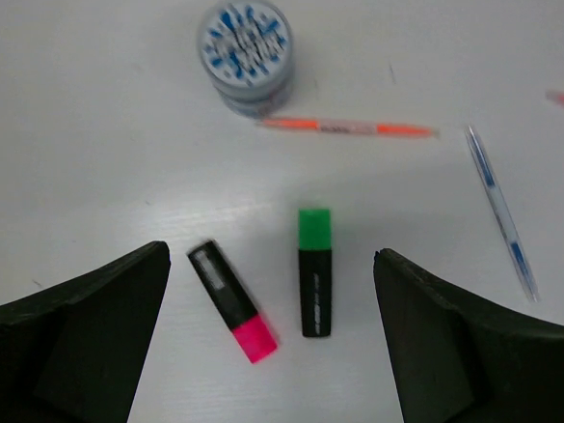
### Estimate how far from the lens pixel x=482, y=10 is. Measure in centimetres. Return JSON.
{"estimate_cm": 31.2}

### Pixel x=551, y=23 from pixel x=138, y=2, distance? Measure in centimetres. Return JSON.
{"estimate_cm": 34.8}

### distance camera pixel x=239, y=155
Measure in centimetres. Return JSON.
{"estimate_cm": 31.6}

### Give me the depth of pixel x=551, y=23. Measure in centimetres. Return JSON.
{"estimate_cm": 31.1}

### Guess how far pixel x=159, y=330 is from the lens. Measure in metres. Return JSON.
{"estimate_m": 0.317}

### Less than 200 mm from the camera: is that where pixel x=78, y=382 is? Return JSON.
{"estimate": true}

